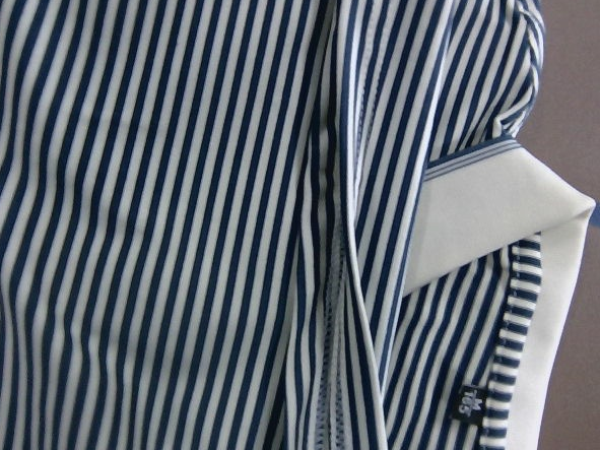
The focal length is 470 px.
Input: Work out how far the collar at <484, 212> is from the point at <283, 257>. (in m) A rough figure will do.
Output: about 0.08 m
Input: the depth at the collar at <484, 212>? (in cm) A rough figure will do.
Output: about 18 cm
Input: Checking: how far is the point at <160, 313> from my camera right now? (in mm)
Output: about 158 mm
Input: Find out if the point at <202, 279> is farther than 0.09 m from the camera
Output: yes
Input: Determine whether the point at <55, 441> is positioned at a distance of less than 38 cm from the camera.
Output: yes
